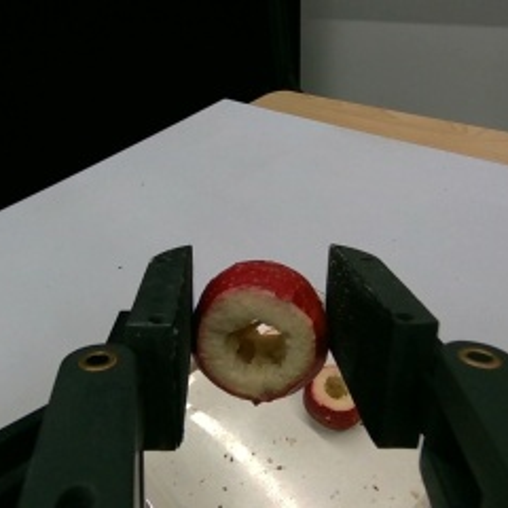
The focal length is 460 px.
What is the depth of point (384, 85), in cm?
152.7
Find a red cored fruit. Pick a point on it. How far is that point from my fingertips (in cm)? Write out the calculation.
Where the fingertips would meet: at (257, 280), depth ~ 11.2 cm
Red cored fruit: at (261, 343), depth ~ 8.6 cm
Forward = object depth - fingertip depth = 8.6 - 11.2 = -2.6 cm
Right of the fingertips ~ -0.1 cm
Down from the fingertips ~ 1.0 cm
Distance = sqrt(forward**2 + right**2 + down**2) = sqrt((-2.6)**2 + (-0.1)**2 + 1.0**2) = 2.8 cm
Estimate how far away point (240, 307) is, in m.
0.083
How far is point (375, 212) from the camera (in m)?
0.369
